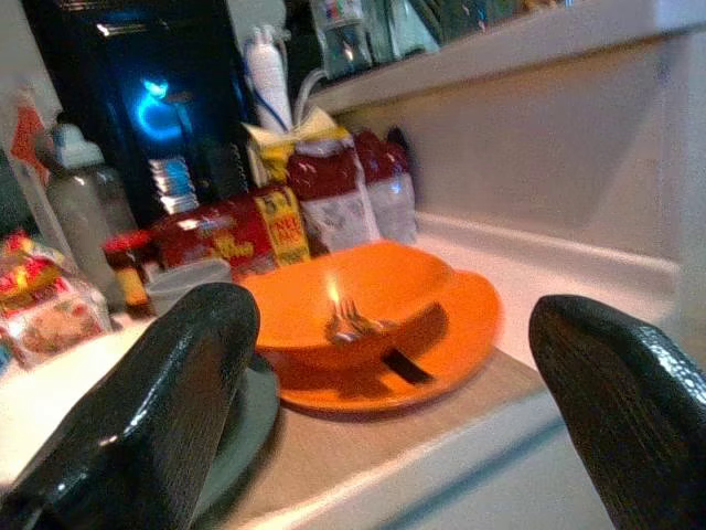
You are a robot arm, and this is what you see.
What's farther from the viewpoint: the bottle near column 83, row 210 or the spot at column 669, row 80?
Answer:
The bottle near column 83, row 210 is the farther one.
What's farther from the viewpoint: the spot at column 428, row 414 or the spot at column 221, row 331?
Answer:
The spot at column 428, row 414 is the farther one.
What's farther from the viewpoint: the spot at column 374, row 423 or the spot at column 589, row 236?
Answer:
The spot at column 589, row 236 is the farther one.
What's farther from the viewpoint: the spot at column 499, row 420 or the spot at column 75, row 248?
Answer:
The spot at column 75, row 248 is the farther one.
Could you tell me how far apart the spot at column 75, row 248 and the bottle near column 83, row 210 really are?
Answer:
Somewhere around 5.5 cm.
